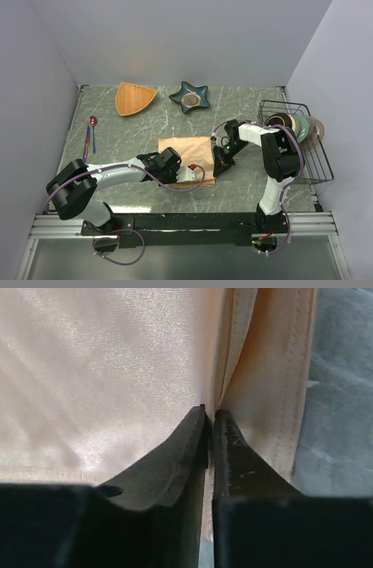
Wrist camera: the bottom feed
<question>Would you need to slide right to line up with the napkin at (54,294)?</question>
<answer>No.</answer>
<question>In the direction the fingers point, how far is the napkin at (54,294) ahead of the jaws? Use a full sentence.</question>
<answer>Measured along the approach axis, the fingertips are short of the napkin at (54,294) by 3.8 cm.</answer>
